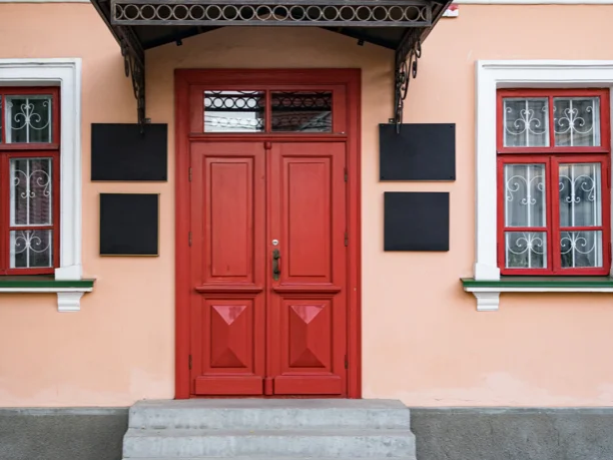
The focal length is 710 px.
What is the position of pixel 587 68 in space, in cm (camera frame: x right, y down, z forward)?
(221, -127, 562)

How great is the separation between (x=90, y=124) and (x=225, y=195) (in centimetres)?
119

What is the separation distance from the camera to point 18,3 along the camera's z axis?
17.9ft

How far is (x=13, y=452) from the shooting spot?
213 inches

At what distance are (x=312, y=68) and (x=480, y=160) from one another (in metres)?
1.50

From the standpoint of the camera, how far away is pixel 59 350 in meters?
5.50

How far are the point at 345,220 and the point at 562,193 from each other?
5.83 ft

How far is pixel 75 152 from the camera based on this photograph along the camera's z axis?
542cm

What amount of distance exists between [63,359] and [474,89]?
385cm

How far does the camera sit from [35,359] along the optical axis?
18.0 feet

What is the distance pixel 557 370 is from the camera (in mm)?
5640

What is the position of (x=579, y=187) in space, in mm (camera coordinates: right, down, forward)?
(2202, -342, 5791)

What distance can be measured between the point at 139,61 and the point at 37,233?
63.1 inches

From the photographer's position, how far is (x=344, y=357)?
566 cm

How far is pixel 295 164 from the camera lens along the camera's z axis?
5623 mm

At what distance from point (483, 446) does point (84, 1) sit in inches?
183

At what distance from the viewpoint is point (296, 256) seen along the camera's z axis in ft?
18.5

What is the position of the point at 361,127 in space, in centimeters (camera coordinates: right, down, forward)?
(43, -81, 561)
